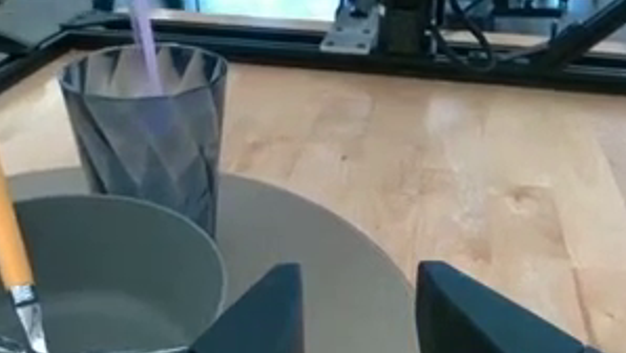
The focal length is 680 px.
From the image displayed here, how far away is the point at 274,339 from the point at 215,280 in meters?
0.251

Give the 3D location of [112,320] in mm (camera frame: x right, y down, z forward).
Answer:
(-108, 77, 364)

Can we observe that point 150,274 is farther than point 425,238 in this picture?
No

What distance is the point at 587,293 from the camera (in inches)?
16.16

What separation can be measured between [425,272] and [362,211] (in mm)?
384

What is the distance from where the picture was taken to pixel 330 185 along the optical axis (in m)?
0.519

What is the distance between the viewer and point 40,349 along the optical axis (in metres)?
0.320

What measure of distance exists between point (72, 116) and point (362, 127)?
0.991 feet

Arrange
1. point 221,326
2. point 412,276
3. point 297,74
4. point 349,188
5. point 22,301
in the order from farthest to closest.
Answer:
point 297,74, point 349,188, point 412,276, point 22,301, point 221,326

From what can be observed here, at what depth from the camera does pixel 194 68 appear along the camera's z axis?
1.350 feet

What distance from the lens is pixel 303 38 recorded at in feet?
2.614

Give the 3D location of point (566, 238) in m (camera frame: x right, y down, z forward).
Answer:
(0.169, 0.042, 0.462)

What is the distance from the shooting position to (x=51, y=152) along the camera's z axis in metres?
0.553

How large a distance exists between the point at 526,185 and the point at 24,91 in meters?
0.484

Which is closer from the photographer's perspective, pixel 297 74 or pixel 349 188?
pixel 349 188

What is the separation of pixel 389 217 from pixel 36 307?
24.4cm

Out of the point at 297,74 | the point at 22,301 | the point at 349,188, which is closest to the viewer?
the point at 22,301

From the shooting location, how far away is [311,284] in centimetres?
40.9

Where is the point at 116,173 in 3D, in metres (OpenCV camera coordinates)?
(-0.109, -0.002, 0.375)

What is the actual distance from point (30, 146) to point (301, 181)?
231 mm

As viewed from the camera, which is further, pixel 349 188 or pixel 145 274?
pixel 349 188

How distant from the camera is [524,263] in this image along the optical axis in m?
0.435

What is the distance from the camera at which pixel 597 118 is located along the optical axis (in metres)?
0.653
